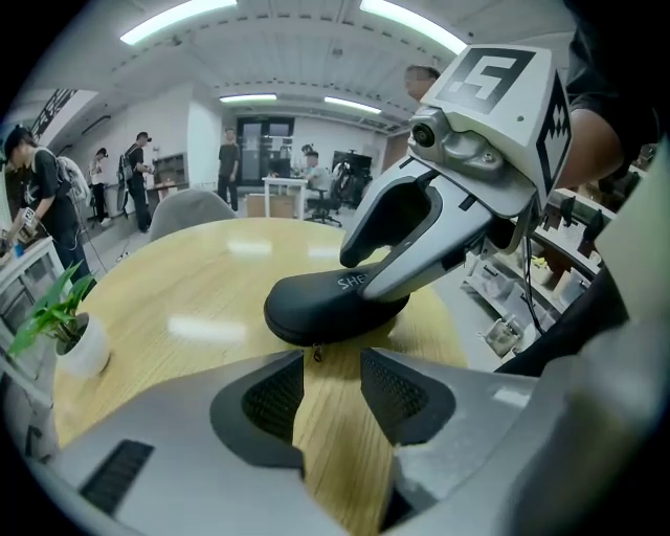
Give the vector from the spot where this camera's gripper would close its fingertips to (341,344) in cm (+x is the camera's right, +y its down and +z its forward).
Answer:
(0.0, 1.9, 3.5)

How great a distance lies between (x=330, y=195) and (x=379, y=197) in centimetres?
271.4

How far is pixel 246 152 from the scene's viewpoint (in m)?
3.58

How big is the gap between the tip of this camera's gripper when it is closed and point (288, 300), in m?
0.05

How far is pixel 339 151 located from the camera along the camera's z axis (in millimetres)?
3844

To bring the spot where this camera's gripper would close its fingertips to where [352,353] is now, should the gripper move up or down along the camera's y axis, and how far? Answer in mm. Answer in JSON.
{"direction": "down", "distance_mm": 25}

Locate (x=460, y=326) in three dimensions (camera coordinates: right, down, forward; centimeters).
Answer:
(113.3, 49.9, 115.1)

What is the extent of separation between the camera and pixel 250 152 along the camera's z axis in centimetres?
361.0

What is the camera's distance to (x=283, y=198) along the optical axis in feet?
7.09

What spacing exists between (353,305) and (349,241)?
0.06 meters

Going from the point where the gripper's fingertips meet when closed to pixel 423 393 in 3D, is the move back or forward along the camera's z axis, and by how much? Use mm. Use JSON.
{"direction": "back", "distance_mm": 59}

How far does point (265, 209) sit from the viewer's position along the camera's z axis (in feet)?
7.01

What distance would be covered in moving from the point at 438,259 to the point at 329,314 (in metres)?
0.08

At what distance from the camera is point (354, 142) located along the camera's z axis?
12.479 feet

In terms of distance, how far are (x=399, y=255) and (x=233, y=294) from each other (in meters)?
0.19

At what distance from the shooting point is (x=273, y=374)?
2.81 inches

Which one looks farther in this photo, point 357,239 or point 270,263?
point 270,263

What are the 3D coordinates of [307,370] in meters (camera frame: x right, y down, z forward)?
(-0.022, 0.084, 0.120)

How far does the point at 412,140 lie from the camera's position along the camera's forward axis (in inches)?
3.70

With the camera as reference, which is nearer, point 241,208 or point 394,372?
point 394,372

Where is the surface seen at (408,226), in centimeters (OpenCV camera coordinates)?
(7.5, -4.3, 14.5)

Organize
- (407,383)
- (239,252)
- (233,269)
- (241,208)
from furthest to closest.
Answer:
(241,208)
(239,252)
(233,269)
(407,383)

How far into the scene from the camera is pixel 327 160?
398.6 cm

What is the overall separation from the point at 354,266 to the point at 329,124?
17.004ft

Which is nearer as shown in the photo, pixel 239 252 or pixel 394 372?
pixel 394 372

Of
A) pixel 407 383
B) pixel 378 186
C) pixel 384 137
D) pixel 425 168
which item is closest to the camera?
pixel 407 383

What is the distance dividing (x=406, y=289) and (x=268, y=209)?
2.41m
